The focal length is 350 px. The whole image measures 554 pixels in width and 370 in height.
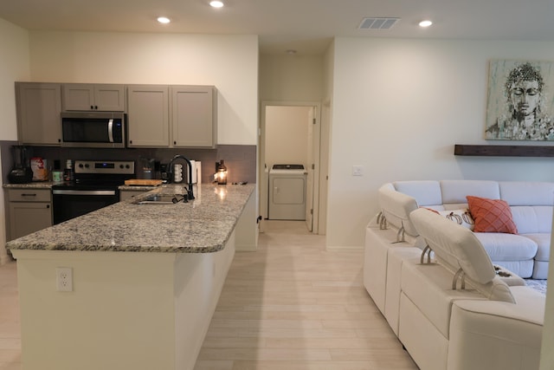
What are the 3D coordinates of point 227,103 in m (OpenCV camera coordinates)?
(-0.62, -1.02, 4.36)

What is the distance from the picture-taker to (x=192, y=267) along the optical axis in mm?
2041

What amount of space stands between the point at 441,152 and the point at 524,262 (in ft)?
5.44

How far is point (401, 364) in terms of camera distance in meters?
2.23

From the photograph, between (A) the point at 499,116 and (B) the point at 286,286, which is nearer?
(B) the point at 286,286

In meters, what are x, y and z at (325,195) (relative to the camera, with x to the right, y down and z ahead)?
(0.73, 0.16, 5.28)

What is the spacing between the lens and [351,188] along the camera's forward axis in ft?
14.8

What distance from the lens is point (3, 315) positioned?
2.73m

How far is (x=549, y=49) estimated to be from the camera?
172 inches

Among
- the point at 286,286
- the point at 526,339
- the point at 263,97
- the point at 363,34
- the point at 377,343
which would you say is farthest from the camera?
the point at 263,97

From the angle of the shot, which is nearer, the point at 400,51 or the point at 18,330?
the point at 18,330

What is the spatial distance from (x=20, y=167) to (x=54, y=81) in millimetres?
1126

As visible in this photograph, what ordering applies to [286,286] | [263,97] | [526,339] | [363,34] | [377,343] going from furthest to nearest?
[263,97] > [363,34] > [286,286] > [377,343] > [526,339]

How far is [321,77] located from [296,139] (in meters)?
1.97

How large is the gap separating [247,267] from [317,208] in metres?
1.96

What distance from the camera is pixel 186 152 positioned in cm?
446

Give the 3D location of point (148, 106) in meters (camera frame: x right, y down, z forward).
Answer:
(-1.51, -0.92, 4.08)

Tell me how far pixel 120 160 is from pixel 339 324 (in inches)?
129

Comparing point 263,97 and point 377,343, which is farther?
point 263,97

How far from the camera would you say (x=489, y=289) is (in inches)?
69.1

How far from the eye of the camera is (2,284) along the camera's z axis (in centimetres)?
333

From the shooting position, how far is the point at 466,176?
449 cm

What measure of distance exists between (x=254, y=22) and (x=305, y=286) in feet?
9.46
